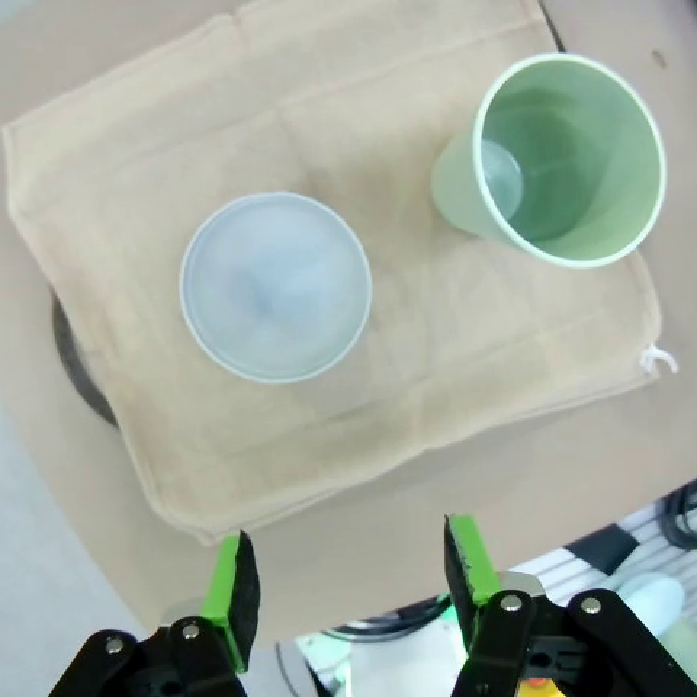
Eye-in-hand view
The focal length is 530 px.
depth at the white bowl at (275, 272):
34.0 cm
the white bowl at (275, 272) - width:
12.3 cm
